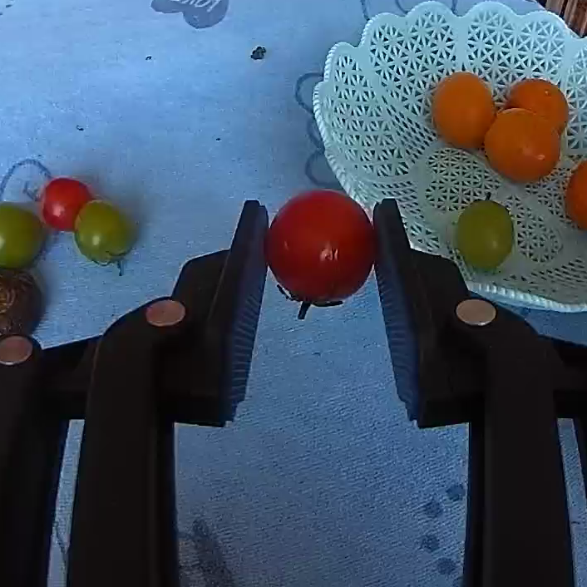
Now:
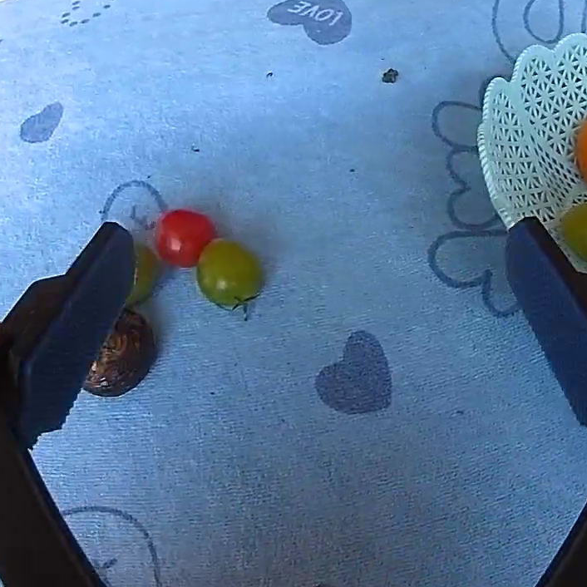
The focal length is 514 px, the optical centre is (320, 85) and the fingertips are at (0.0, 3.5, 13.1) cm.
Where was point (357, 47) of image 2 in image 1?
[231, 29]
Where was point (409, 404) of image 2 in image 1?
[268, 347]
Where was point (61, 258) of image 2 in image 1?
out of view
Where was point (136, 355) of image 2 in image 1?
[24, 308]
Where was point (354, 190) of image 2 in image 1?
[220, 156]
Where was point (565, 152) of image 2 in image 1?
[422, 112]
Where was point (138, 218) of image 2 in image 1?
[29, 192]
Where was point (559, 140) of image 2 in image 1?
[414, 101]
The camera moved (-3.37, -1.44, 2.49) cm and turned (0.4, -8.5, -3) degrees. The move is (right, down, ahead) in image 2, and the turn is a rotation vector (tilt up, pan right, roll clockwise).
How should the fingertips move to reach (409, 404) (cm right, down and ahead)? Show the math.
Same point in image 1: (268, 347)
Lens distortion: too large to triangulate
Depth by eye ≈ 17.2 cm
Right of the camera ≈ 3.5 cm
Down from the camera ≈ 12.6 cm
From the fingertips = (right, down, depth) − fingertips = (3.5, 12.6, 17.2) − (0.0, 3.5, 13.1) = (3.5, 9.1, 4.1) cm
Between the fingers? no
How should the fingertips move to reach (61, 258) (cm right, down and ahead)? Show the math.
Same point in image 1: out of view, so can't triangulate
Depth by eye ≈ 22.6 cm
Right of the camera ≈ -13.1 cm
Down from the camera ≈ 8.8 cm
From the fingertips = (right, down, depth) − fingertips = (-13.1, 8.8, 22.6) − (0.0, 3.5, 13.1) = (-13.1, 5.3, 9.5) cm
Between the fingers? no
